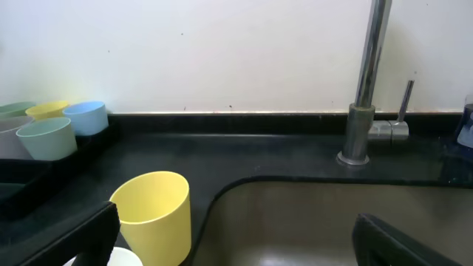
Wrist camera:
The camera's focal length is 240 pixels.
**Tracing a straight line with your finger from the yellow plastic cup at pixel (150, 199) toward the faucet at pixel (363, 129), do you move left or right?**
right

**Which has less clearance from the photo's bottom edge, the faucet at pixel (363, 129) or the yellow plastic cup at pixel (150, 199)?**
the yellow plastic cup

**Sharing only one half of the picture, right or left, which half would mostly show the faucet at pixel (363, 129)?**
right

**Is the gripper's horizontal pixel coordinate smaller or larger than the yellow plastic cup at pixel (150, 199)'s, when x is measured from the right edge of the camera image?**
smaller

